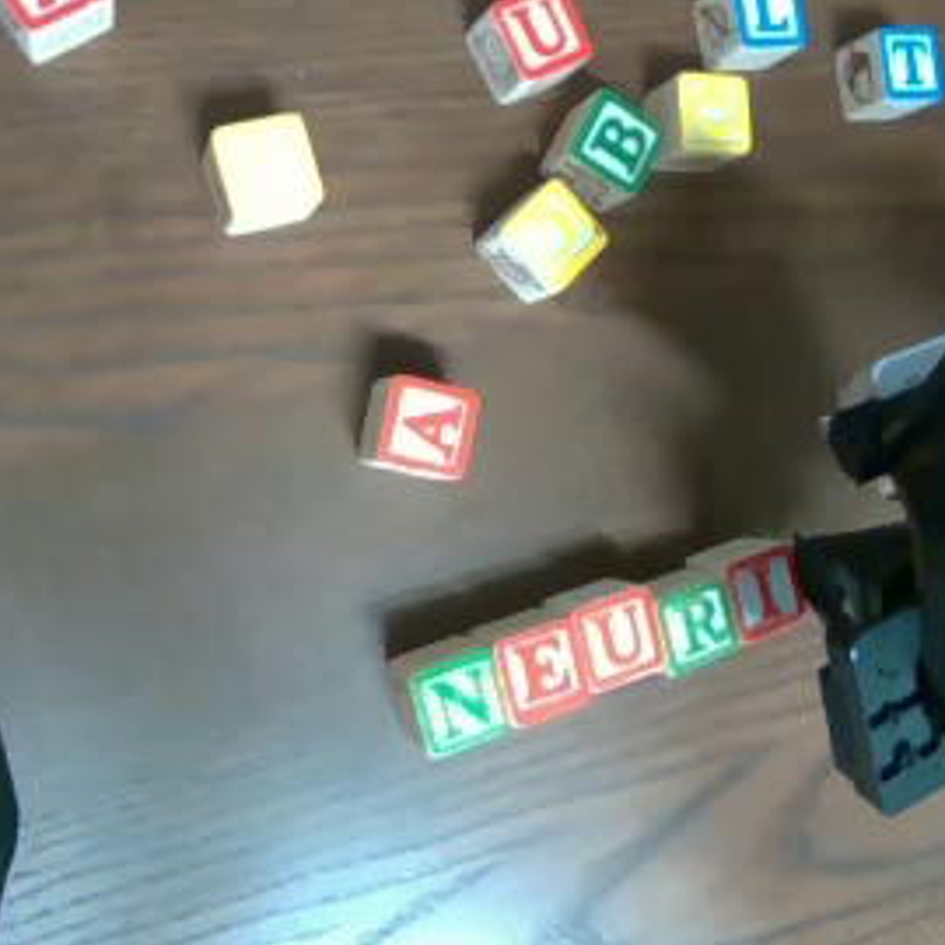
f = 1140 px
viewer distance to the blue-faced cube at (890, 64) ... 18 inches
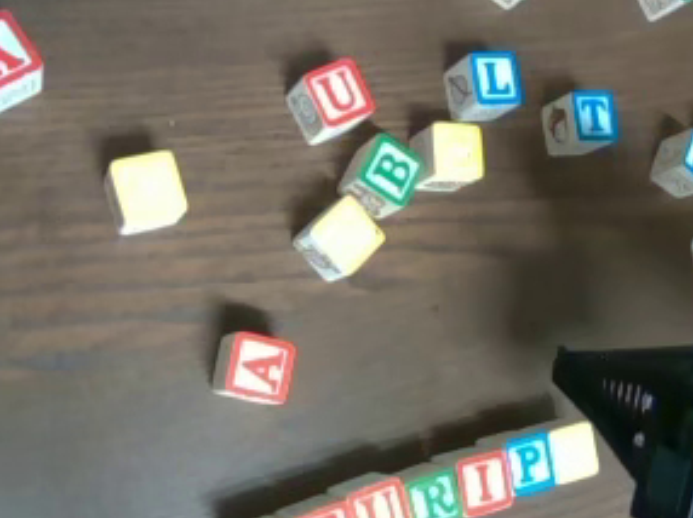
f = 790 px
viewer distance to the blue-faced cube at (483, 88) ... 17 inches
